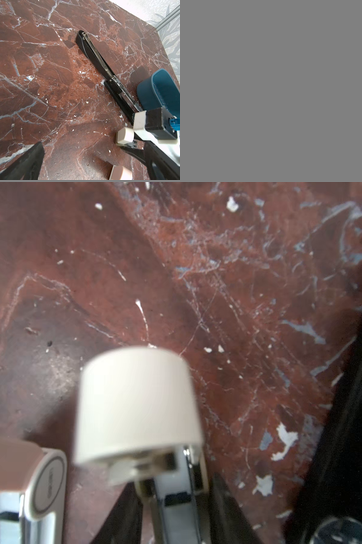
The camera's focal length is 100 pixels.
Is the black stapler at pixel (98, 54) within 30 millimeters of the gripper's line of approach?
Answer: nope
Quick check: fingertips to the black stapler at pixel (98, 54), along the approach axis, how far, in mm?
Answer: 215
fingertips to the blue bin at pixel (152, 87), forward component along the tool axis only, in mm?
Answer: 194
The blue bin at pixel (152, 87) sits on which side of the fingers, left or right?
Answer: right
